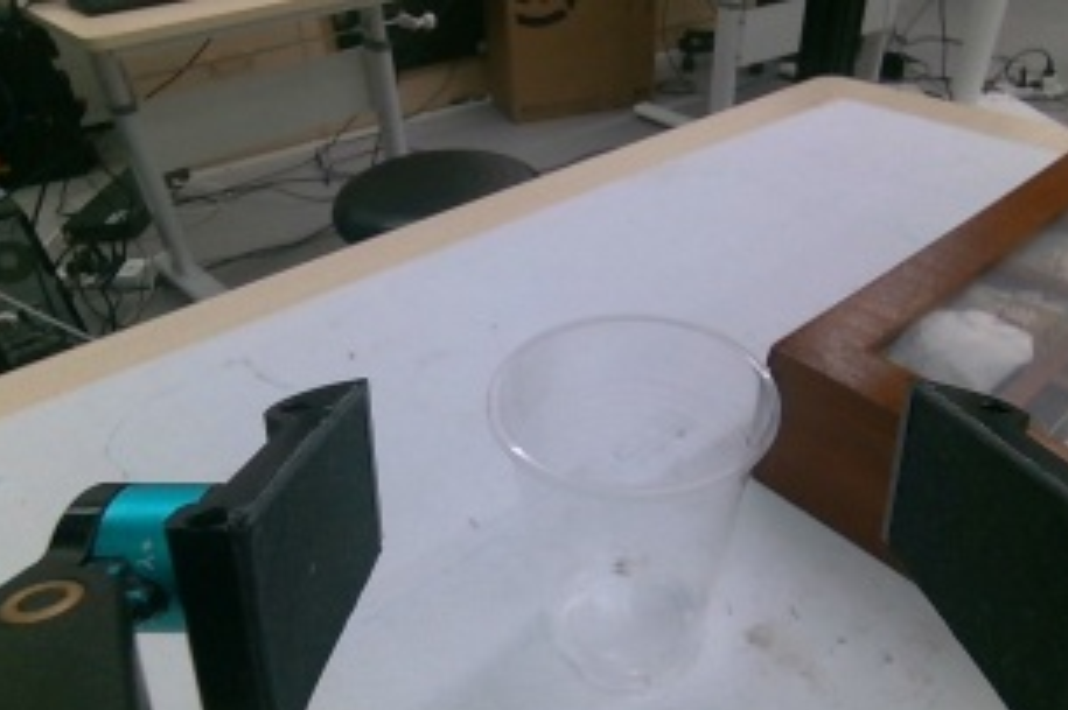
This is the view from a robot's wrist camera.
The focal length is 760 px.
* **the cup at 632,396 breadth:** 6 cm.
